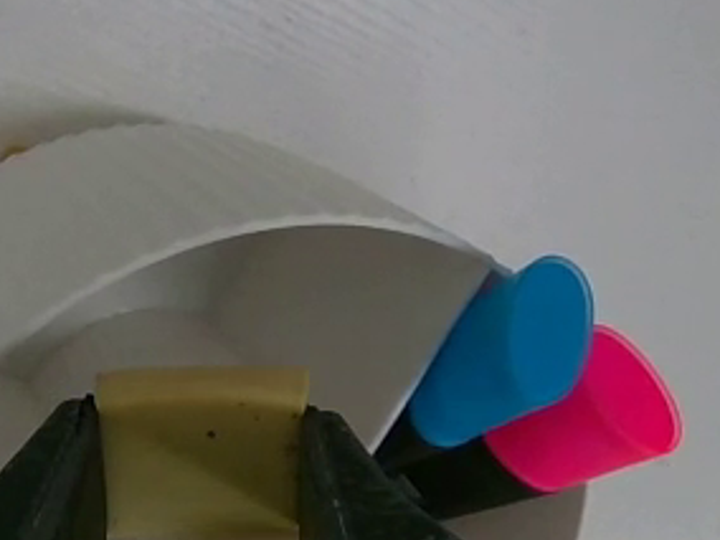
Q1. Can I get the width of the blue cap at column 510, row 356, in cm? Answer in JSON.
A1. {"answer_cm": 2.0}

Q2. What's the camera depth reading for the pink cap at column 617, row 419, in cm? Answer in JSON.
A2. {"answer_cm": 17.2}

